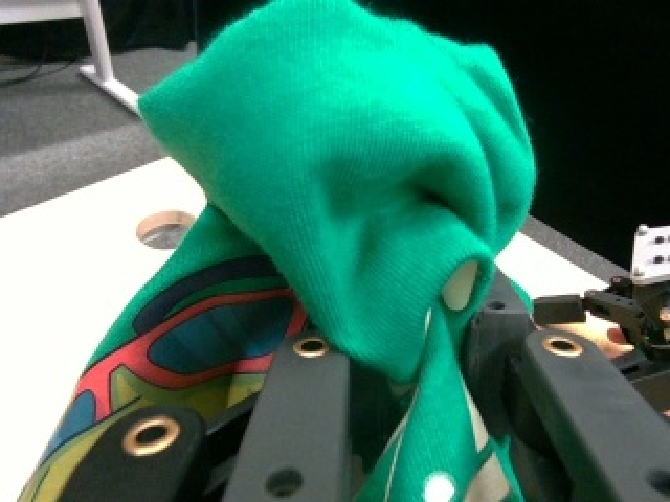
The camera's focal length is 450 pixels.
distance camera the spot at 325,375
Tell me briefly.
2.7 inches.
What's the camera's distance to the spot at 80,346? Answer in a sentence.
It's roughly 11.5 inches from the lens.
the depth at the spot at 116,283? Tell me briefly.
Looks like 13.0 inches.
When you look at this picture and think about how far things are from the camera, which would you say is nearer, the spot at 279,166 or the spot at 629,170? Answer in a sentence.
The spot at 279,166 is nearer the lens.
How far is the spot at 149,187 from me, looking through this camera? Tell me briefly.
Depth: 16.0 inches.
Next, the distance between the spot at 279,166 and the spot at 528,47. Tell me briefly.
Around 44.2 inches.
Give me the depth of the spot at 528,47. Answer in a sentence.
Its depth is about 39.2 inches.
